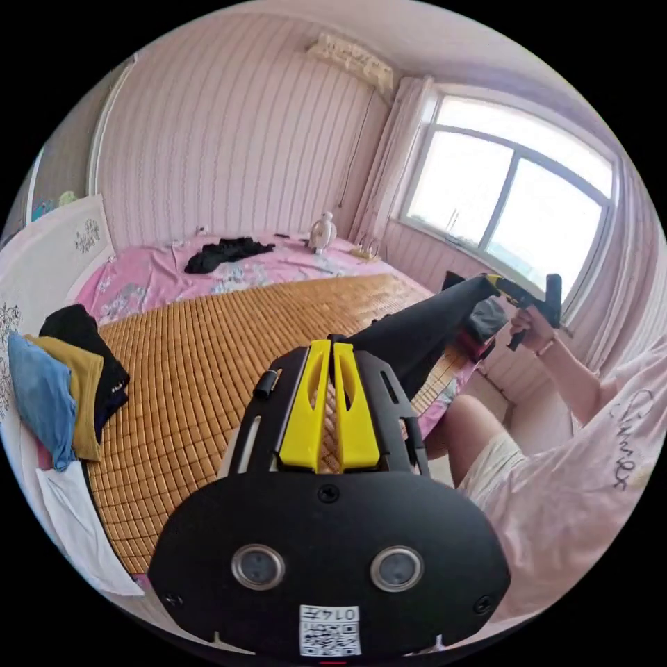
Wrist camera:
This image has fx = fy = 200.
**What distance is the bamboo mat seen at (208, 361) from the camera at?
(A) 109 cm
(B) 327 cm
(C) 63 cm
(D) 189 cm**
(C)

**Can you tell how far the spot at (310, 206) is from the camera?
(A) 108 cm
(B) 221 cm**
(B)

**How far into the scene is the white fan seen at (322, 233), counting from the camera?
(A) 166 cm
(B) 92 cm
(C) 51 cm**
(A)

